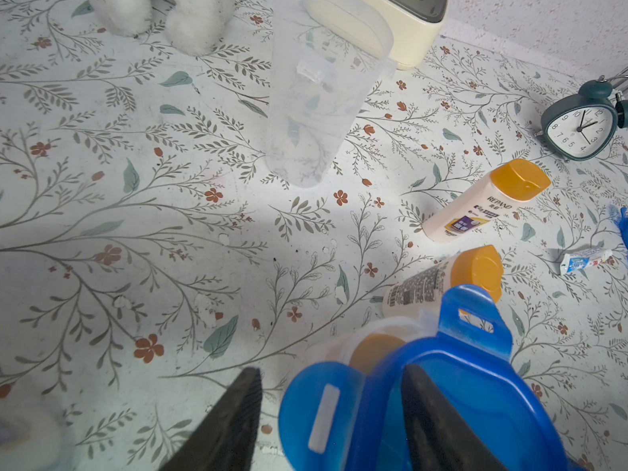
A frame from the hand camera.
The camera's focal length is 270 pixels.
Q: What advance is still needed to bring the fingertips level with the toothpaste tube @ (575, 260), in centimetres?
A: Close to 22.0 centimetres.
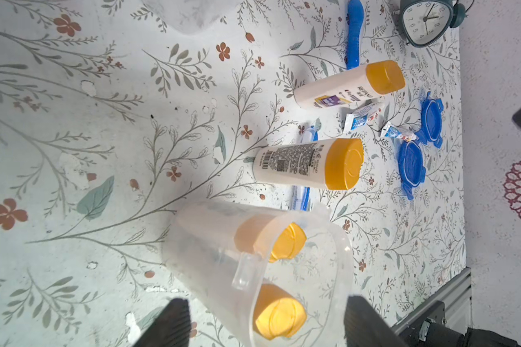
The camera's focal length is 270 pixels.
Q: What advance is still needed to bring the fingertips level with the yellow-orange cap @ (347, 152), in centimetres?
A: Close to 12.6 centimetres.
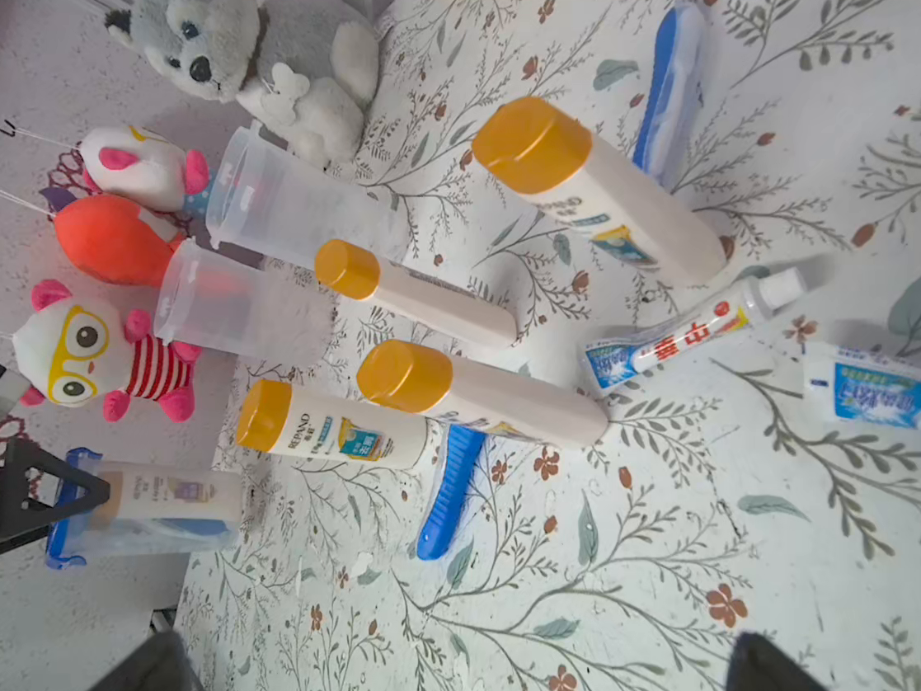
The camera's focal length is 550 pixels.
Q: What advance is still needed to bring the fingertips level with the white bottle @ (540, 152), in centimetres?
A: Close to 12.3 centimetres.
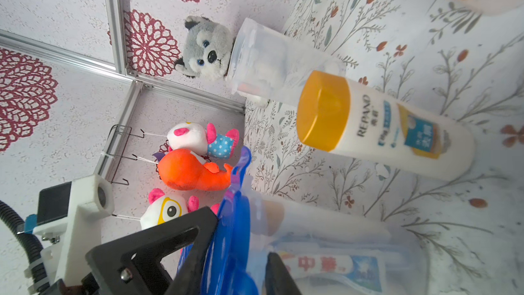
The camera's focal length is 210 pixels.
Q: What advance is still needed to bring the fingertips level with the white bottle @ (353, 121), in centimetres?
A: Close to 4.7 centimetres.
